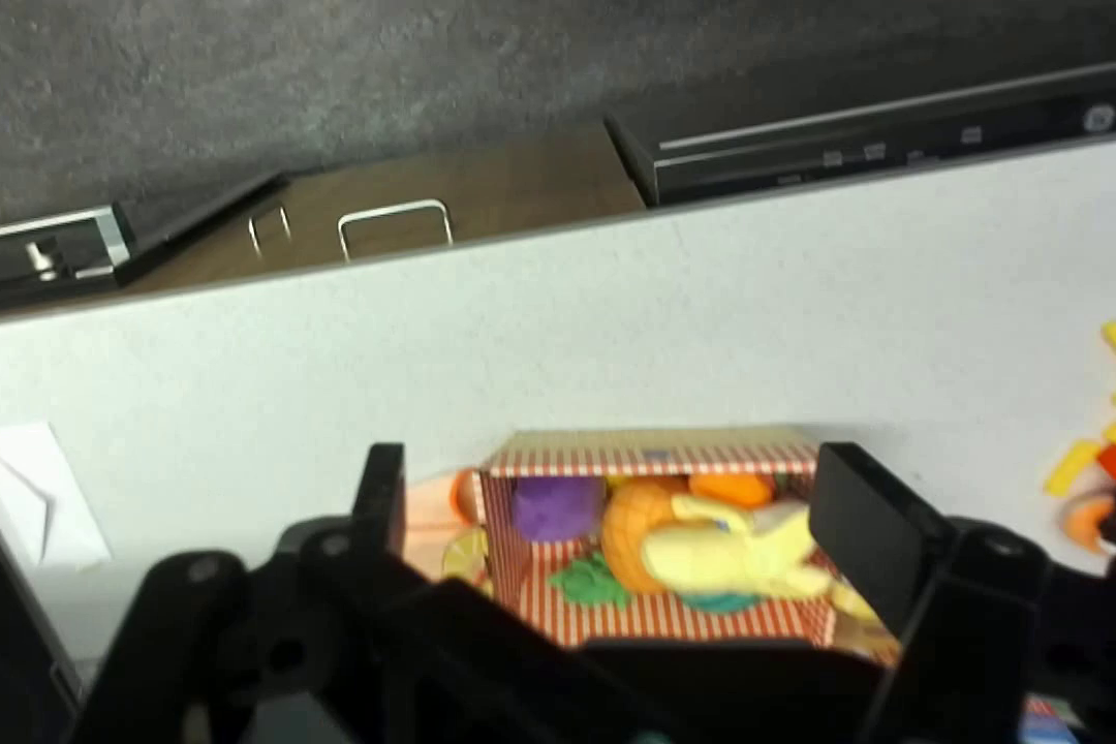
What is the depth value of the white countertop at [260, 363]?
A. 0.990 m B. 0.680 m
B.
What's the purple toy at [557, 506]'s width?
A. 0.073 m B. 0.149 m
A.
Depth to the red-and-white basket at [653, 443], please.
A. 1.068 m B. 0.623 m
B.
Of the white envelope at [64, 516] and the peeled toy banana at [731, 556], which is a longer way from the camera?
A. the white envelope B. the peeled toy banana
A.
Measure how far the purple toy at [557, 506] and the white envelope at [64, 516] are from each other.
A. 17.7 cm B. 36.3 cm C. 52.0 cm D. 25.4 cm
C.
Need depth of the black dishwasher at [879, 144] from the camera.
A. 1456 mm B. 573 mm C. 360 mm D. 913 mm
B.
